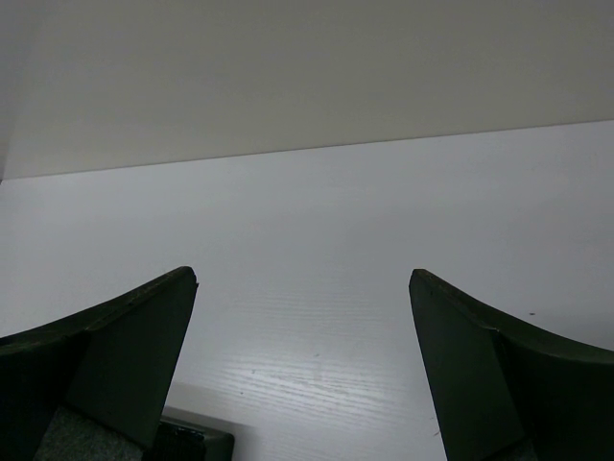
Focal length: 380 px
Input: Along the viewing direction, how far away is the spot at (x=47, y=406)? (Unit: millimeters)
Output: 69 mm
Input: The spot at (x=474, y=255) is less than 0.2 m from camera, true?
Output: no
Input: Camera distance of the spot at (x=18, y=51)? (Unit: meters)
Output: 0.353 m
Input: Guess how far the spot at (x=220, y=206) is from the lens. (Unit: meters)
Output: 0.487 m
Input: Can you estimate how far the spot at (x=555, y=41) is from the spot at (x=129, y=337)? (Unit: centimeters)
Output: 33.2 cm
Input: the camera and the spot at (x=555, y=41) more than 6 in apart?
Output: yes
